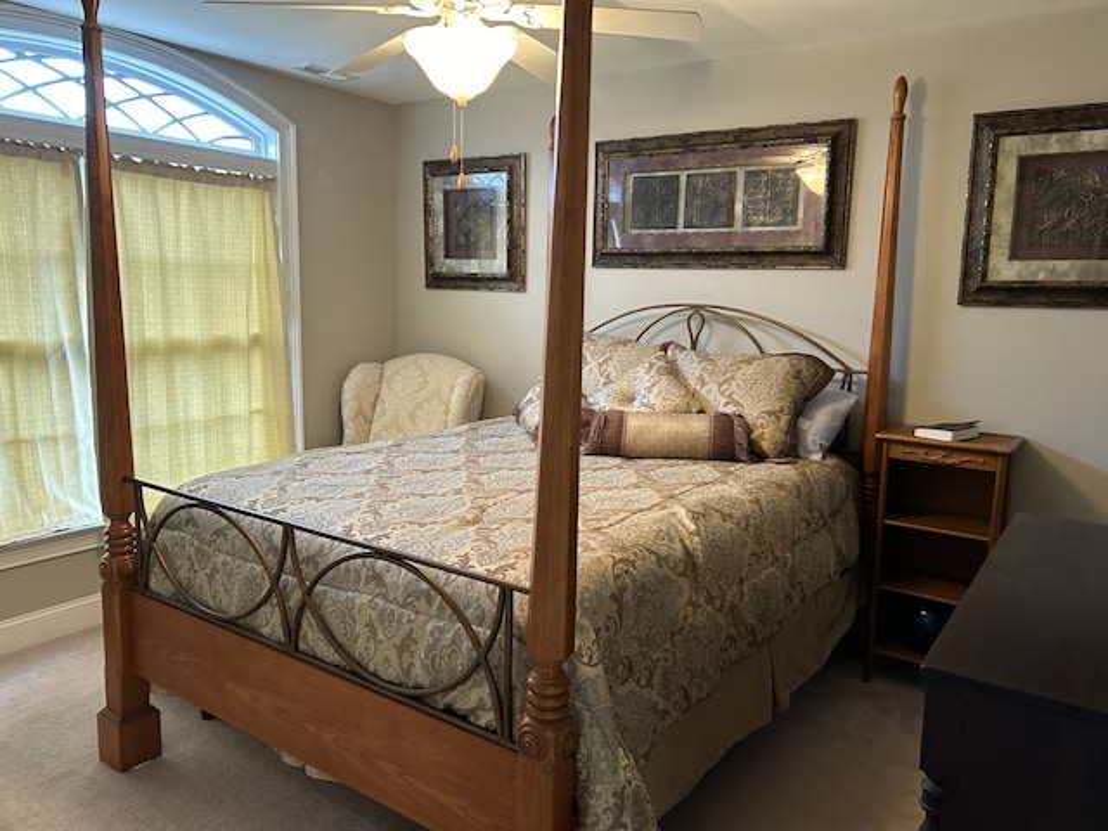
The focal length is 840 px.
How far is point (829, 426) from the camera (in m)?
3.170
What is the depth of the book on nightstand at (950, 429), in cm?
296.1
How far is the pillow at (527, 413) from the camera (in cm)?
357.8
